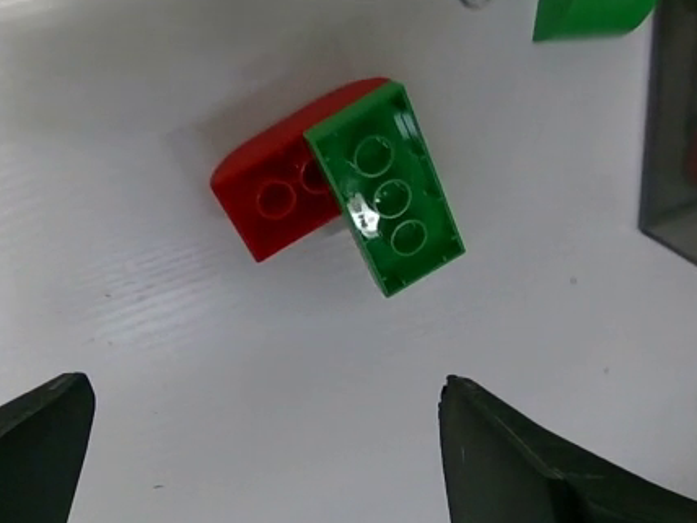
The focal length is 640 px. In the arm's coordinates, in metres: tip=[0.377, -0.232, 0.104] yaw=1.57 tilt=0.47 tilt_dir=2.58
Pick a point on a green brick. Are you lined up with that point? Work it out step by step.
Green brick: pixel (372, 152)
Spot straight below the gripper: (194, 248)
Error right in the picture ≈ 0.053 m
Error up in the picture ≈ 0.038 m
Picture right, in the arm's axes = (cos(yaw), sin(yaw)) = (cos(1.57), sin(1.57)) = (0.001, 1.000)
Picture up, in the arm's axes = (-sin(yaw), cos(yaw)) = (-1.000, 0.001)
Move = error right × picture right + error up × picture up = 0.053 × (0.001, 1.000) + 0.038 × (-1.000, 0.001) = (-0.038, 0.053) m
Target = tip + move = (0.377, -0.232) + (-0.038, 0.053) = (0.339, -0.179) m
Distance to move = √((-0.038)² + 0.053²) = 0.065 m
Lined up (within 0.02 m)? 0.065 ≥ 0.02, so no
